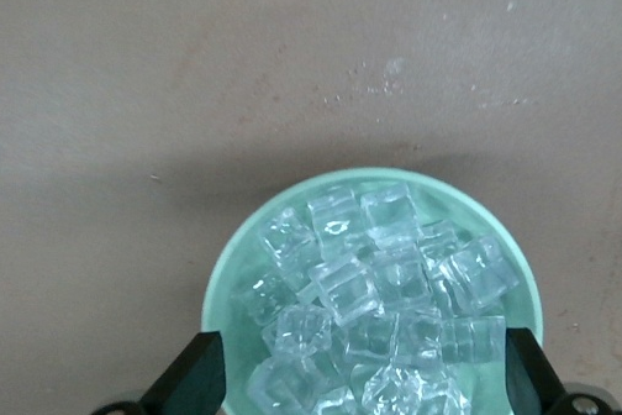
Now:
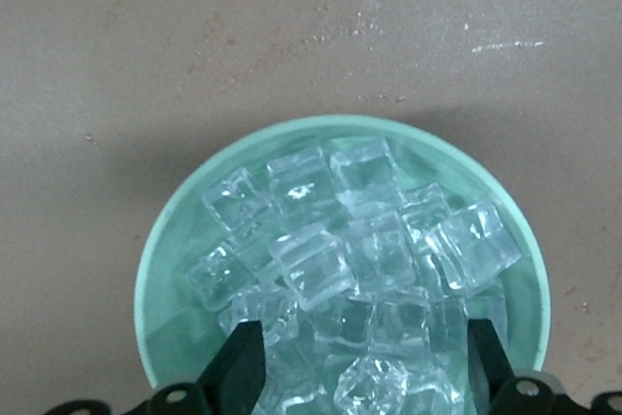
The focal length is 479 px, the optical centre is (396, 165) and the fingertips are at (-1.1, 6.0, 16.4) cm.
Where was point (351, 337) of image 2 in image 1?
[376, 350]
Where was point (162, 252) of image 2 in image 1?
[225, 277]
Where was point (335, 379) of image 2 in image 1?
[361, 386]
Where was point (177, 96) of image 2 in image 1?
[229, 143]
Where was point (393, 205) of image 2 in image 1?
[411, 238]
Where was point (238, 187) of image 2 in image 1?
[285, 222]
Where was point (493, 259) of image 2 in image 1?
[495, 285]
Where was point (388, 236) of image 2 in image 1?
[407, 265]
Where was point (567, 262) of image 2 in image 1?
[559, 288]
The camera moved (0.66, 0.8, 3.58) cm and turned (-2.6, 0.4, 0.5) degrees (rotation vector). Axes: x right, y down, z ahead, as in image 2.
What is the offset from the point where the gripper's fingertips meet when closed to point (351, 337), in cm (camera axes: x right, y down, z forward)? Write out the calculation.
In image 1: (376, 350)
Lens distortion: small
With the camera's turn undone = (376, 350) rotated by (2.6, -0.4, -0.5) degrees = (374, 326)
Disparity in x = 374 - 351 = 23 px
Pixels from centre = 374 - 396 = -22 px
Depth = (focal length * move right - pixels from centre * move ahead) / disparity = (479 * 0.66 - (-22) * 3.58) / 23 = (316.14 - (-78.76)) / 23 = 394.9 / 23 = 17.2 cm
Right of the camera = (x - centre x) * depth / focal length = (351 - 396) * 17.2 / 479 = -1.6 cm
Down from the camera = (y - centre y) * depth / focal length = (337 - 165) * 17.2 / 479 = 6.2 cm
Offset = (right, down, depth) - fingertips = (-1.6, 6.2, 17.2) - (-1.1, 6.0, 16.4) = (-0.5, 0.2, 0.8) cm
Would closing now pinch that exact spot? maybe
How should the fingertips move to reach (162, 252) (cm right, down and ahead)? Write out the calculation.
In image 1: (225, 277)
Lens distortion: small
With the camera's turn undone = (225, 277) rotated by (2.6, -0.4, -0.5) degrees = (224, 256)
Disparity in x = 224 - 162 = 62 px
Pixels from centre = 224 - 396 = -172 px
Depth = (focal length * move right - pixels from centre * move ahead) / disparity = (479 * 0.66 - (-172) * 3.58) / 62 = (316.14 - (-615.76)) / 62 = 931.9 / 62 = 15.0 cm
Right of the camera = (x - centre x) * depth / focal length = (162 - 396) * 15.0 / 479 = -7.3 cm
Down from the camera = (y - centre y) * depth / focal length = (252 - 165) * 15.0 / 479 = 2.7 cm
Offset = (right, down, depth) - fingertips = (-7.3, 2.7, 15.0) - (-1.1, 6.0, 16.4) = (-6.2, -3.3, -1.4) cm
Would closing now pinch that exact spot? no
